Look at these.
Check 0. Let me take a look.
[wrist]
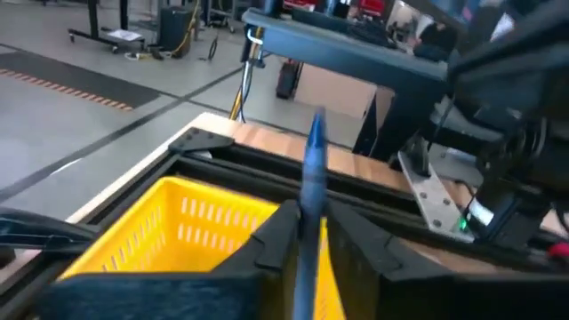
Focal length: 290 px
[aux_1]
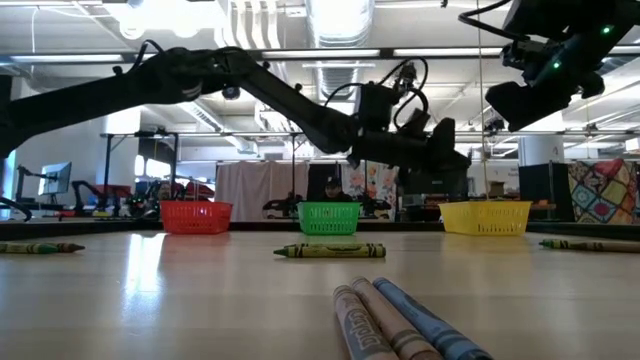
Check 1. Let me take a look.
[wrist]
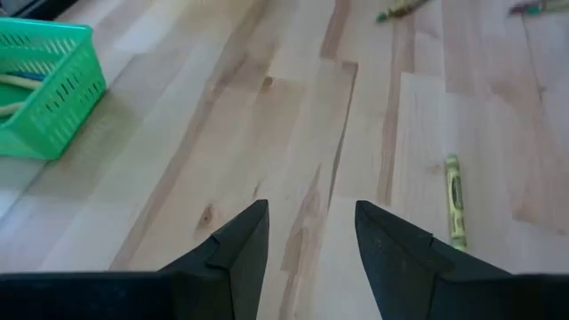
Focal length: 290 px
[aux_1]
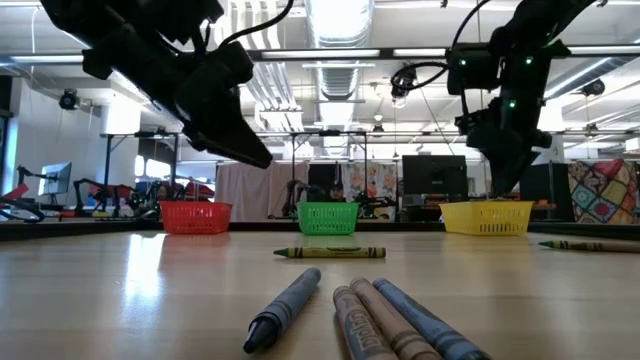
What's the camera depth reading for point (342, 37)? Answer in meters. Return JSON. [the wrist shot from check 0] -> {"value_m": 0.61}
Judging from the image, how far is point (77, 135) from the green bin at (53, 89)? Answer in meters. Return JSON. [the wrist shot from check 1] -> {"value_m": 0.05}
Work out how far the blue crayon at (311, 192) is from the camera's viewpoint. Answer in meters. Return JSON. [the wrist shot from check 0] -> {"value_m": 0.10}
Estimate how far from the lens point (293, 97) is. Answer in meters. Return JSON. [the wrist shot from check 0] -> {"value_m": 3.31}
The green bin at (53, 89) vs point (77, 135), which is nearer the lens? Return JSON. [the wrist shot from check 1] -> {"value": "green bin at (53, 89)"}
